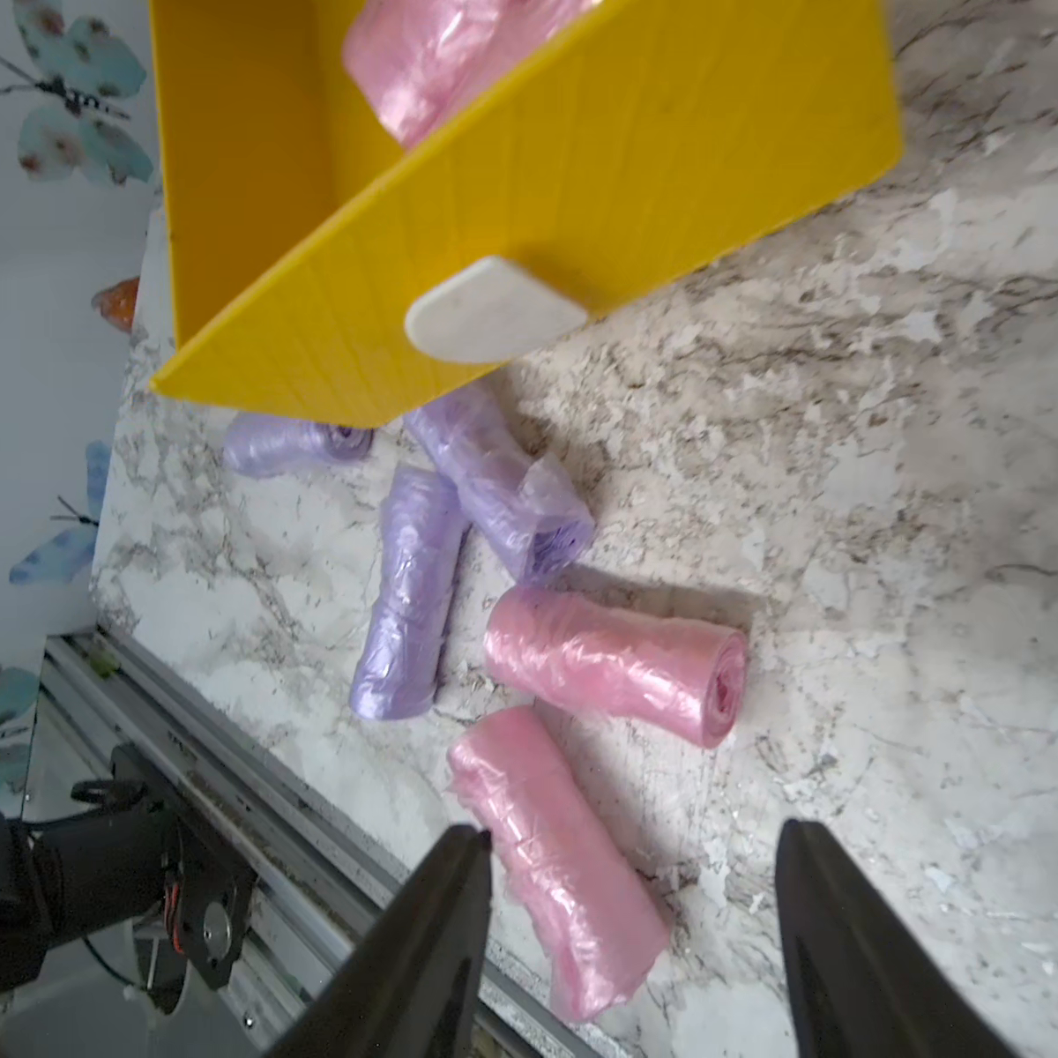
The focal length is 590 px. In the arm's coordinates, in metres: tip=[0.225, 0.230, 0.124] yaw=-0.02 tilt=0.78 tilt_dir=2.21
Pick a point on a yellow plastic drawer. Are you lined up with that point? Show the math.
Yellow plastic drawer: at (692, 119)
Going straight down, the gripper lands at: (807, 731)
Offset right in the image ~ 0.014 m (as if seen from straight overhead; perspective puts the point's pixel left of the landing spot)
Offset up in the image ~ 0.115 m
Image right, in the arm's axes = (cos(yaw), sin(yaw)) = (cos(-0.02), sin(-0.02)) = (1.000, -0.020)
Image up, in the arm's axes = (-sin(yaw), cos(yaw)) = (0.020, 1.000)
Move = offset right * image right + offset up * image up = 0.014 * (1.000, -0.020) + 0.115 * (0.020, 1.000) = (0.016, 0.115) m
Target = tip + move = (0.225, 0.230) + (0.016, 0.115) = (0.241, 0.345) m
Length of the move = sqrt(0.016**2 + 0.115**2) = 0.116 m
Lined up (within 0.02 m)? 0.116 >= 0.02, so no
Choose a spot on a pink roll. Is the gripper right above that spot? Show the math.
Pink roll: at (574, 883)
Going straight down, the gripper lands at: (807, 731)
Offset right in the image ~ -0.073 m
Offset up in the image ~ -0.049 m
Image right, in the arm's axes = (cos(yaw), sin(yaw)) = (cos(-0.02), sin(-0.02)) = (1.000, -0.020)
Image up, in the arm's axes = (-sin(yaw), cos(yaw)) = (0.020, 1.000)
Move = offset right * image right + offset up * image up = -0.073 * (1.000, -0.020) + (-0.049) * (0.020, 1.000) = (-0.074, -0.048) m
Target = tip + move = (0.225, 0.230) + (-0.074, -0.048) = (0.151, 0.182) m
Length of the move = sqrt((-0.074)**2 + (-0.048)**2) = 0.088 m
Lined up (within 0.02 m)? 0.088 >= 0.02, so no
